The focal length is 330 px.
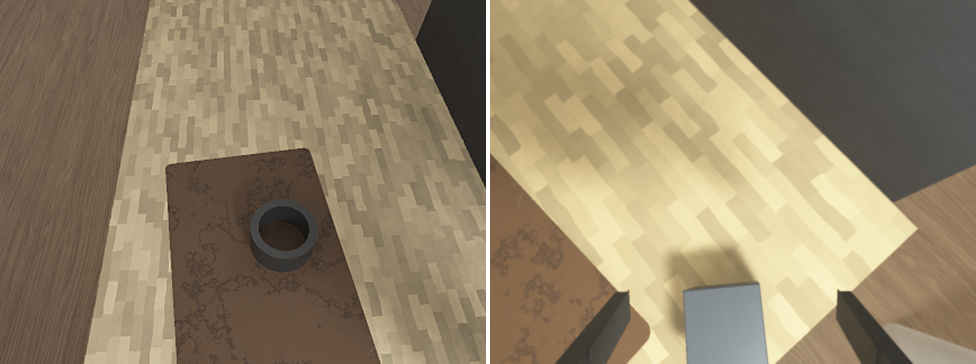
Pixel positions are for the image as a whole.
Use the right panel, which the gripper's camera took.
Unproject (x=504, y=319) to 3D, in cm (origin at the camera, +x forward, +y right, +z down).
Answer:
(28.8, -19.9, 12.0)

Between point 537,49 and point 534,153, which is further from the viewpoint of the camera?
point 537,49

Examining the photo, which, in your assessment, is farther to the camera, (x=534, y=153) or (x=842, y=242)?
(x=534, y=153)

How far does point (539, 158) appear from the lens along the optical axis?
32.8 cm

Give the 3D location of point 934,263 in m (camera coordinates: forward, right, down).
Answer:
(0.917, 0.559, 0.226)

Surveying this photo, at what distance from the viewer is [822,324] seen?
0.887 metres

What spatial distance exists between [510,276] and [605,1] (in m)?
0.305

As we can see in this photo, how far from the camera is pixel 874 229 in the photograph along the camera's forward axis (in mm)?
298

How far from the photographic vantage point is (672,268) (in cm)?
29.6

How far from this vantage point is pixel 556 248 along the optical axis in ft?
0.991

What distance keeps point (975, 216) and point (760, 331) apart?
0.985 m

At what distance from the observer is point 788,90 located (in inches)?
25.00

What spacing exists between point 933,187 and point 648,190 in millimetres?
937

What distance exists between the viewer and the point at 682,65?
34.9 cm

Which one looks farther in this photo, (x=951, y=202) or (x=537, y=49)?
(x=951, y=202)

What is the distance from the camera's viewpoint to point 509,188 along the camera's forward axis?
31.9cm

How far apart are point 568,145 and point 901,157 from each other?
17.44 inches
